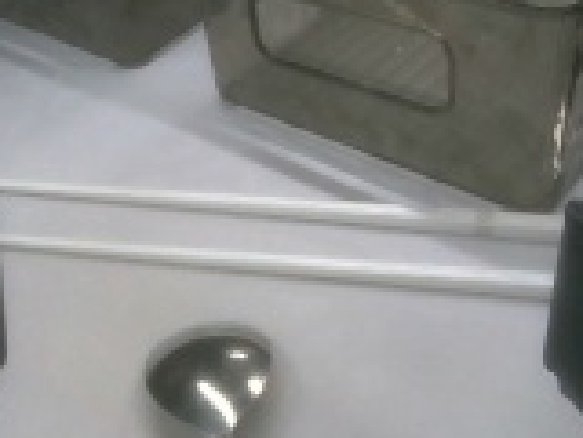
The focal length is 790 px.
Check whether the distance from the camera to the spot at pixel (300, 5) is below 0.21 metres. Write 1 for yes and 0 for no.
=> 0
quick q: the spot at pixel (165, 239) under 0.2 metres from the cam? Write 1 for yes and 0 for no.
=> 0
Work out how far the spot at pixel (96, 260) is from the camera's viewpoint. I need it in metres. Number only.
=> 0.277
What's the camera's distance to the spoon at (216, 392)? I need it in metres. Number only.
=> 0.229
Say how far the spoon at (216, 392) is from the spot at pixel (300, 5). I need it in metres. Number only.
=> 0.137
